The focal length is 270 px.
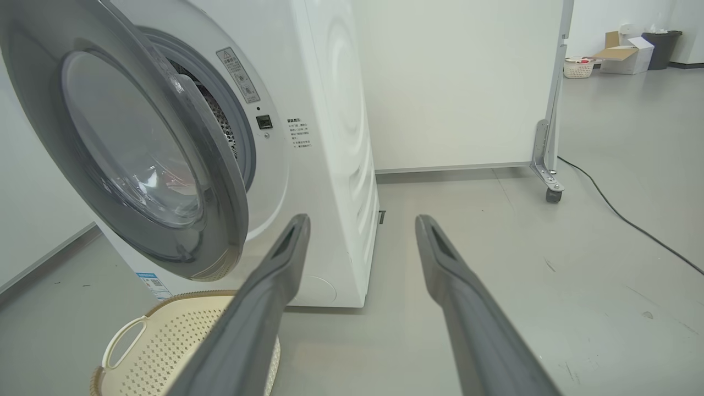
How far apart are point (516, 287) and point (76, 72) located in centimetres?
90.0

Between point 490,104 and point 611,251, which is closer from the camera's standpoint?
point 611,251

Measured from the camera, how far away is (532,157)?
90.8 centimetres

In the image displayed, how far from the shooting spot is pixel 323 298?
575 millimetres

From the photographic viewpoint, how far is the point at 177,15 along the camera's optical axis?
332mm

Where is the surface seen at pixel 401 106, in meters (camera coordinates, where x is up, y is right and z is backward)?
(0.295, 0.167, -0.890)

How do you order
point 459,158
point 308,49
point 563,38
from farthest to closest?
1. point 459,158
2. point 563,38
3. point 308,49

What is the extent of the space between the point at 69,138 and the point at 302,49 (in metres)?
0.45

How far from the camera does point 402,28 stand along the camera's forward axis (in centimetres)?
76.5

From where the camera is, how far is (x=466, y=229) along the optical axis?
0.79 m

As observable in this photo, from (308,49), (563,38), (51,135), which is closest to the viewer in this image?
(308,49)

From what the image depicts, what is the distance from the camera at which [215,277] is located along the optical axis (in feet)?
1.37

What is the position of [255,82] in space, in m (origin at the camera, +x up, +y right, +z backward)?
(0.155, -0.128, -0.367)

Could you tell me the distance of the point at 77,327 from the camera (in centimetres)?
68.5

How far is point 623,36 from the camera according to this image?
1.99 m

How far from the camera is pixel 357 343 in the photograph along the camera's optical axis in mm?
534

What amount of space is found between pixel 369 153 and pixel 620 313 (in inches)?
25.49

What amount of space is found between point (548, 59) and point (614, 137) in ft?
2.24

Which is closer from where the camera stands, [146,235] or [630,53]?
[146,235]

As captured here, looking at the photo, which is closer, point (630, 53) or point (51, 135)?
point (51, 135)

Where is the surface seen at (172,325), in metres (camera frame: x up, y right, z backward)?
(-0.263, -0.360, -0.542)

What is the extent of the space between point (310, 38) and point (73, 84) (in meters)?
0.39

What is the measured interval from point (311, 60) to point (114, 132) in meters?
0.40
